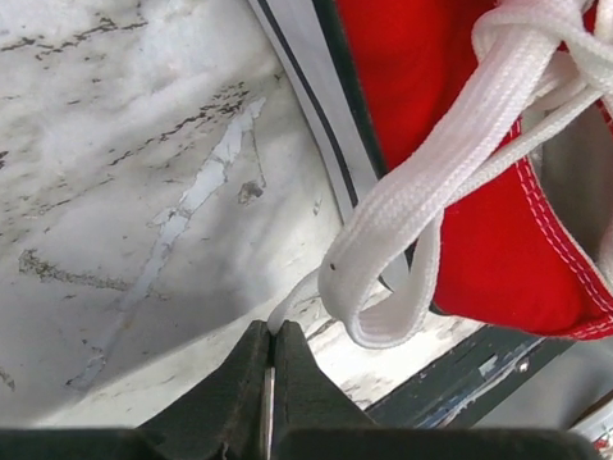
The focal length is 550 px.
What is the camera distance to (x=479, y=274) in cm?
14.0

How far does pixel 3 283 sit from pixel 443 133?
8.5 centimetres

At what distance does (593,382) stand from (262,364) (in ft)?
2.07

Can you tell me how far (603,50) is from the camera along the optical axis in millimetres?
82

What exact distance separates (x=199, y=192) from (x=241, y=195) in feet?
0.04

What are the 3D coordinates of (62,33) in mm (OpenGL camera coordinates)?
(-38, 31, -88)

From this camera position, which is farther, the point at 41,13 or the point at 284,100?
the point at 284,100

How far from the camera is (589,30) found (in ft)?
0.28

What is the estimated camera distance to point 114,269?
119 millimetres

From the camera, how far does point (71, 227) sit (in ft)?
0.35

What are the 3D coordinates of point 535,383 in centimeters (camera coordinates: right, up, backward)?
(18.3, -12.3, -43.7)

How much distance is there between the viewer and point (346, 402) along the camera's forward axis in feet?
0.29

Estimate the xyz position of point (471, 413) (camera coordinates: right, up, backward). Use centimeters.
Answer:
(11.0, -12.2, -36.4)

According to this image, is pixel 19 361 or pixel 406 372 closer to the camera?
pixel 19 361

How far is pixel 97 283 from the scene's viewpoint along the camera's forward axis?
11.8cm

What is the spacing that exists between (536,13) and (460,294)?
0.265 ft

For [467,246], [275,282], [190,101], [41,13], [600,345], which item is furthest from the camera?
[600,345]

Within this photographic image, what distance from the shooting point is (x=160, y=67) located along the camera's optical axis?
0.10 metres

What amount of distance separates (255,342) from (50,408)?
5.3 cm

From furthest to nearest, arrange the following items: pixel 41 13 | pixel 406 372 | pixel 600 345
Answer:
pixel 600 345 > pixel 406 372 > pixel 41 13

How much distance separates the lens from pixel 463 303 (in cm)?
14.9

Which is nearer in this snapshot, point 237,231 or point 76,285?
point 76,285

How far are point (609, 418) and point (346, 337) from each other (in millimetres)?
601
